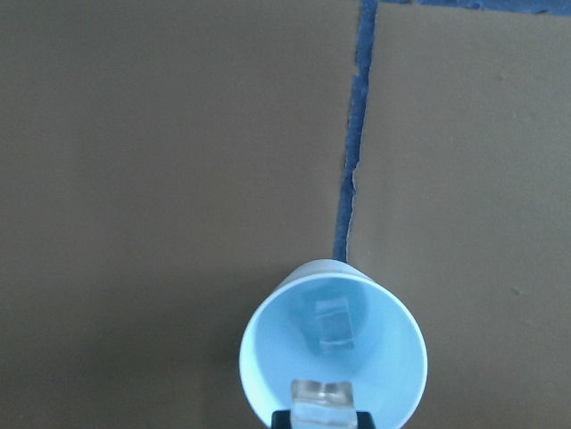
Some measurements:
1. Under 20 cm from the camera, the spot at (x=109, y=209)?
No
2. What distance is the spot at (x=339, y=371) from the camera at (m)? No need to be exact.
Somewhere near 0.23 m.
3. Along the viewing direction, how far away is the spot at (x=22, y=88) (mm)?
Estimated at 249 mm.
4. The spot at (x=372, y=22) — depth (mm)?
About 235 mm from the camera.
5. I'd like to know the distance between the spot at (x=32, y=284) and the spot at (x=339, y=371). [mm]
197 mm
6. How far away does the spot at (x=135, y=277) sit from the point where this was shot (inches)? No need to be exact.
Approximately 10 in.
